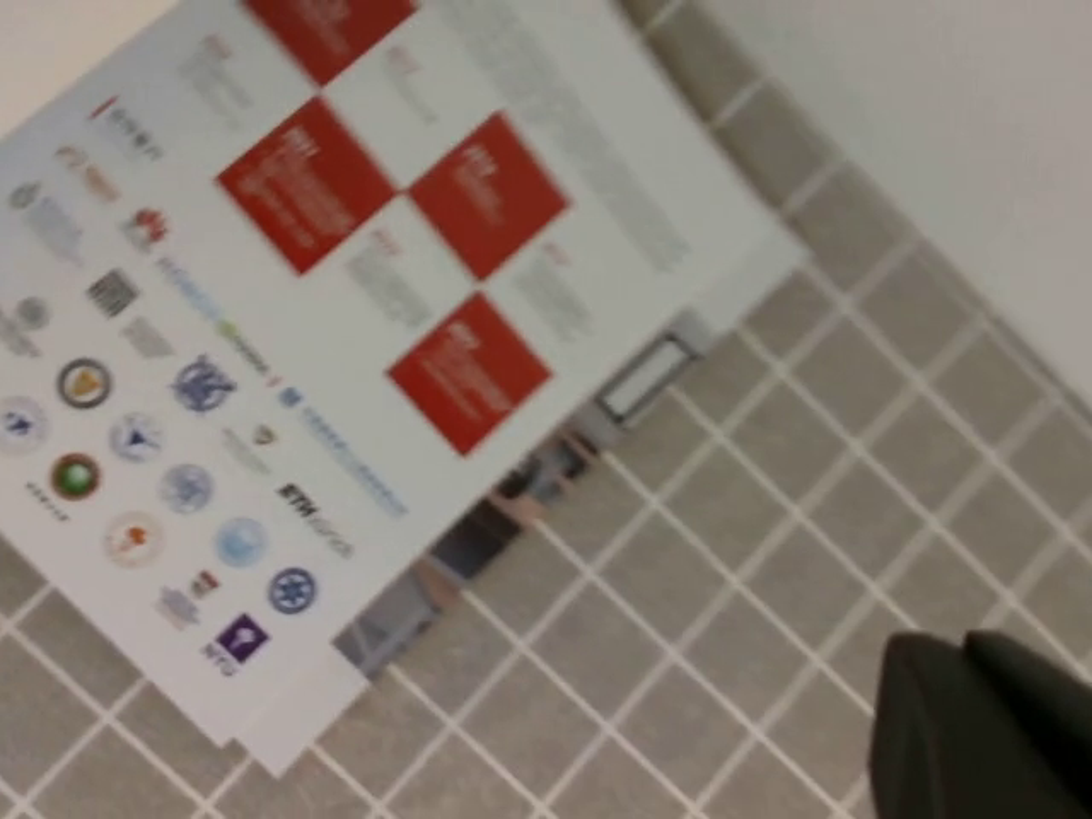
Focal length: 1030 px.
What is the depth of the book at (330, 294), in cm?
37.4
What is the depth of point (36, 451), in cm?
35.9
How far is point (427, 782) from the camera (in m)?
0.401
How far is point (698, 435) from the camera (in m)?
0.436
